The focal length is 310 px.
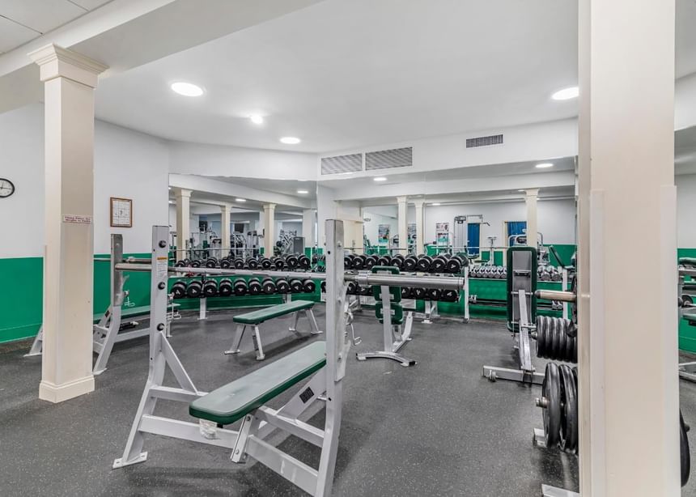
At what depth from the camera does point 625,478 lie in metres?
0.68

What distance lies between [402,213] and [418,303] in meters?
1.49

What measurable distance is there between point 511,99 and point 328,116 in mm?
1914

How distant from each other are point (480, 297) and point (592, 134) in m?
4.20

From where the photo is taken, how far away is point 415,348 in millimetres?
3207

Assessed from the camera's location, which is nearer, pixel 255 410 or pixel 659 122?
pixel 659 122

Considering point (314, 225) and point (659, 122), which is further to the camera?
point (314, 225)

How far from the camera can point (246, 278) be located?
4.64 metres

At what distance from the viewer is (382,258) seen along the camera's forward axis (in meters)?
4.58

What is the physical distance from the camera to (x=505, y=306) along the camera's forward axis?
4152 mm

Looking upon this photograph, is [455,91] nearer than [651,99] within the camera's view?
No

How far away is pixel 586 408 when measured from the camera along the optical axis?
0.76 m

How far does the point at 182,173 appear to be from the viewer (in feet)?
15.2

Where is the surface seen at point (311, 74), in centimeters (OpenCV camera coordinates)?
(-32, -149, 268)

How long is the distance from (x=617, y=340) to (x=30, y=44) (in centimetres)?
364

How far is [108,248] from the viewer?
3863mm

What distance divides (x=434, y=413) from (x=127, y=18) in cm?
293

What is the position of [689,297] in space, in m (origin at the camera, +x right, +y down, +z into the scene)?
(2.75, 0.39, 2.51)

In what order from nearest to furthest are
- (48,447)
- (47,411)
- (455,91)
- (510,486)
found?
(510,486) < (48,447) < (47,411) < (455,91)

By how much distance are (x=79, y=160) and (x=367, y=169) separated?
11.1 feet

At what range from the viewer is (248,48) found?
7.58 feet

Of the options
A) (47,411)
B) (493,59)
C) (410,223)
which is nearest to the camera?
(47,411)

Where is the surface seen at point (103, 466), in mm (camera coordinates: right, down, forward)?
(-1126, 1006, 1440)
